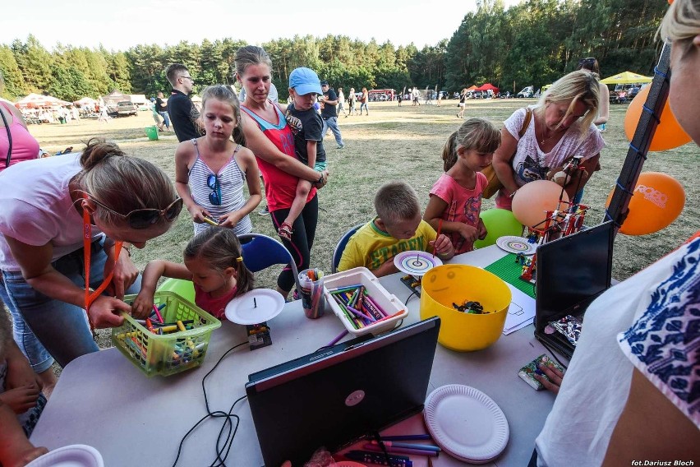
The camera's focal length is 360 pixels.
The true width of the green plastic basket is 24 centimeters.
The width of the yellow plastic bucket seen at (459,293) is 25 centimeters.
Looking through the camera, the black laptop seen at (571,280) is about 90 centimeters away.
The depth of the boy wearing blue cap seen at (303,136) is 168 centimeters.
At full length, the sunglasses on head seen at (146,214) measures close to 21 centimeters.
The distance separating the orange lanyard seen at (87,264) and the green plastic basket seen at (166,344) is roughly 26 centimeters.
